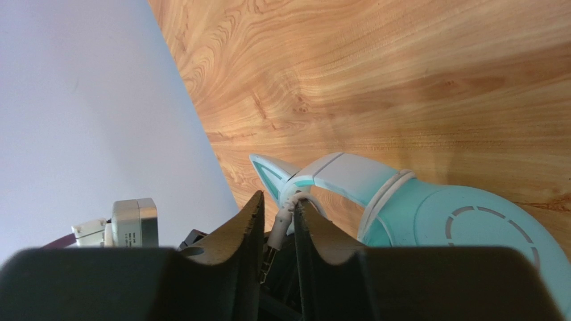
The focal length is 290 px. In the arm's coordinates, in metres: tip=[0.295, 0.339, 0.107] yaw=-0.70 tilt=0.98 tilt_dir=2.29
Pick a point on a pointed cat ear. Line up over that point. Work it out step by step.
Pointed cat ear: at (276, 170)
Where the gripper would land: (327, 167)
Offset right in the picture ≈ -0.038 m
Offset up in the picture ≈ -0.028 m
Picture right, in the arm's axes = (cos(yaw), sin(yaw)) = (cos(-0.70), sin(-0.70)) = (0.765, -0.644)
Picture up, in the arm's axes = (-sin(yaw), cos(yaw)) = (0.644, 0.765)
Move = offset right × picture right + offset up × picture up = -0.038 × (0.765, -0.644) + (-0.028) × (0.644, 0.765) = (-0.047, 0.003) m
Target = tip + move = (0.295, 0.339) + (-0.047, 0.003) = (0.248, 0.342) m
Length of the move = √((-0.047)² + 0.003²) = 0.047 m
Lined up already (within 0.02 m)? 0.047 ≥ 0.02, so no
